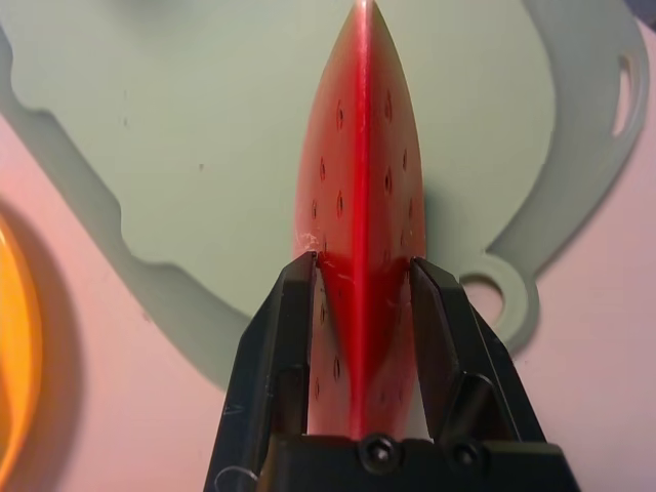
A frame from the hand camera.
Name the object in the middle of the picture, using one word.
Watermelon
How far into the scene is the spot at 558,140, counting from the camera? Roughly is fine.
The camera is 14 centimetres from the spot at 558,140.
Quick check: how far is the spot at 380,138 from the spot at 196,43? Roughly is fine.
Straight line: 12 centimetres.
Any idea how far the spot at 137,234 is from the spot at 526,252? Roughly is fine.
About 16 centimetres apart.
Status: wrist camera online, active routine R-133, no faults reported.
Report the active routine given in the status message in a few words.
Routine R-133
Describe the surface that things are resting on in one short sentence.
Things are resting on a pale pink surface.
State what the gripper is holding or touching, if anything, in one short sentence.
The gripper is holding a red watermelon wedge.
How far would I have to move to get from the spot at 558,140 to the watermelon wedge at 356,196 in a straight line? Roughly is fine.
My estimate is 9 centimetres.
